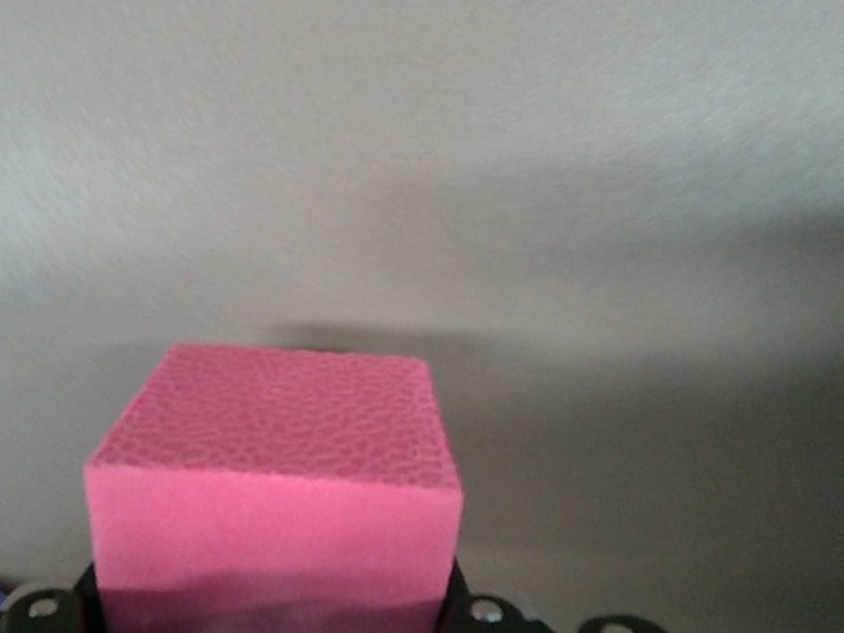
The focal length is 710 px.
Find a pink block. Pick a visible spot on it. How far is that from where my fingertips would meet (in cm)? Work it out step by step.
Where the fingertips would meet: pixel (283, 566), depth ≈ 16.4 cm
Pink block: pixel (275, 491), depth ≈ 10.9 cm
Ahead = object depth - fingertip depth = 10.9 - 16.4 = -5.5 cm
Right of the fingertips ≈ 0.2 cm
Down from the fingertips ≈ -3.3 cm
Total distance = √(ahead² + right² + down²) = √((-5.5)² + 0.2² + (-3.3)²) = 6.4 cm
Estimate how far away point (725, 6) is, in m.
0.186
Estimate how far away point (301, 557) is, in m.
0.112
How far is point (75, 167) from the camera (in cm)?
20.2
